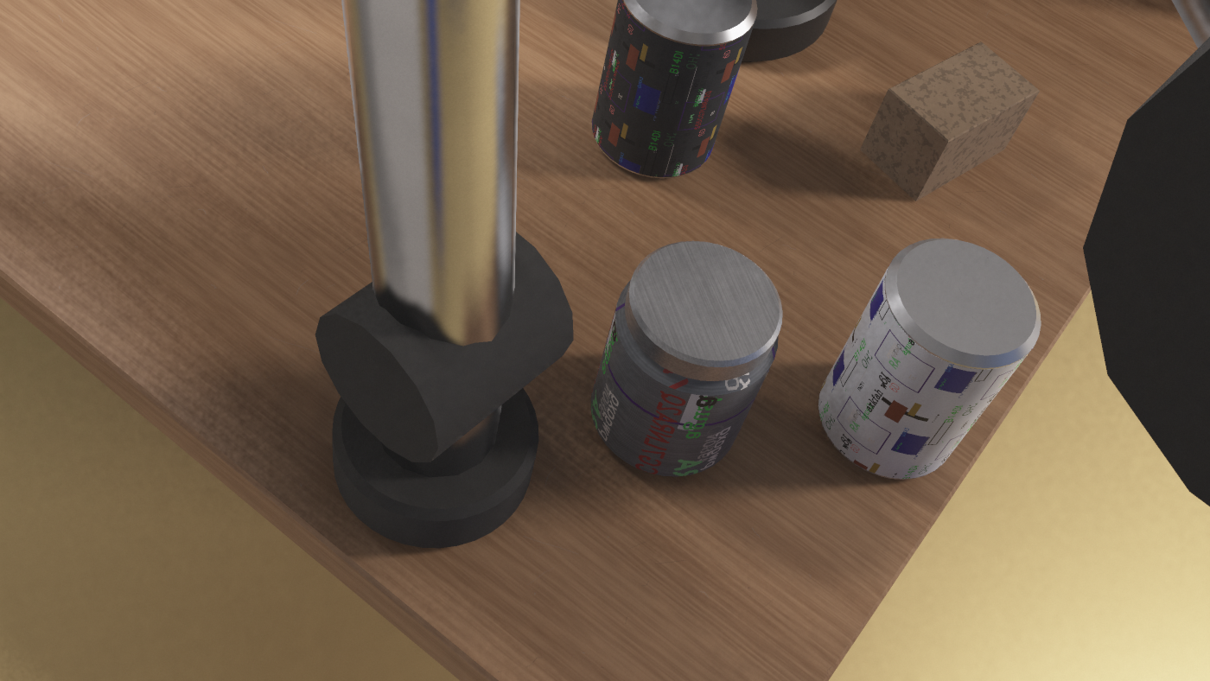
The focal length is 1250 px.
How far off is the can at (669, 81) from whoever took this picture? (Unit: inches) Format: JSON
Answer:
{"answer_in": 26.2}
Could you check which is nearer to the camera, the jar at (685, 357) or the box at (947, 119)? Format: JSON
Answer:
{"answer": "jar"}
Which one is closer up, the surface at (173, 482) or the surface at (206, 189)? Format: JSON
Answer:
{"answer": "surface at (206, 189)"}
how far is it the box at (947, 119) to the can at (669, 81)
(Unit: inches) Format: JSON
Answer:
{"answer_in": 6.9}
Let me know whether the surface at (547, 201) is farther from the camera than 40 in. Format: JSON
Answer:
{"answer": false}
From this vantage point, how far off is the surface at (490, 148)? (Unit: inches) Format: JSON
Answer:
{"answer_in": 16.3}
